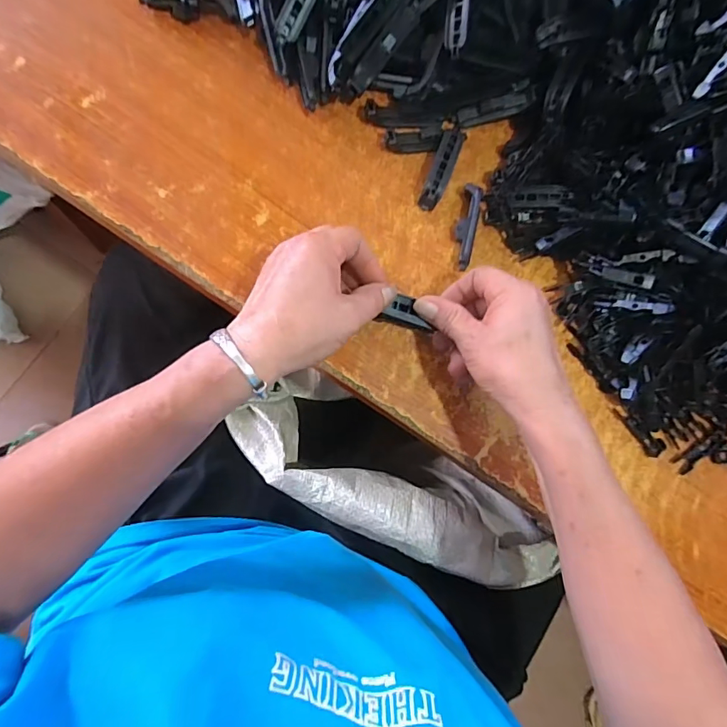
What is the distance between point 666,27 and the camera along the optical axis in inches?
14.20

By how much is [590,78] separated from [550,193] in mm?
98

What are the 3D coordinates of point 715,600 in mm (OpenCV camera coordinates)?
(299, 202, 393)

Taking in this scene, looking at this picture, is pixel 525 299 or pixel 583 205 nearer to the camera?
pixel 525 299

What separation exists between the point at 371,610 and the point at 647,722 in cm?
16.3

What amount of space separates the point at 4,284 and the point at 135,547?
2.426 feet

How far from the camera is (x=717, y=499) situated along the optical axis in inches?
16.03

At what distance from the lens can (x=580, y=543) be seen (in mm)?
285

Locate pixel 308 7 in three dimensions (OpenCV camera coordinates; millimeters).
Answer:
(-44, -283, 372)

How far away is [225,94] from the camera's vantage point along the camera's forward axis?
0.387 m

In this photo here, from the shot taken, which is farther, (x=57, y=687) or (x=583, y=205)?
(x=583, y=205)

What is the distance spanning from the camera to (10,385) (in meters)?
0.862

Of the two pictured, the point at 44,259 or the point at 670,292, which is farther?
the point at 44,259

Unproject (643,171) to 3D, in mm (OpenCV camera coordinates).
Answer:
(223, -152, 372)

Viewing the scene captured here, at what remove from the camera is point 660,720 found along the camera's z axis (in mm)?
252

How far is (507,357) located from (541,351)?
2.2 cm

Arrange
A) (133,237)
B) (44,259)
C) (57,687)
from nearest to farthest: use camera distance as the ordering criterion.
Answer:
(57,687) < (133,237) < (44,259)

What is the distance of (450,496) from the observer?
0.542 m

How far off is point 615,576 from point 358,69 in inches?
16.37

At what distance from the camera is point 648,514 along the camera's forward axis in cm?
39.6

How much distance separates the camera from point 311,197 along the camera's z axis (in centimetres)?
38.8

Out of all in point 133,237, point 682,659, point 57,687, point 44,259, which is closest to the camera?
point 57,687

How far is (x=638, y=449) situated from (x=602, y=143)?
10.27 inches
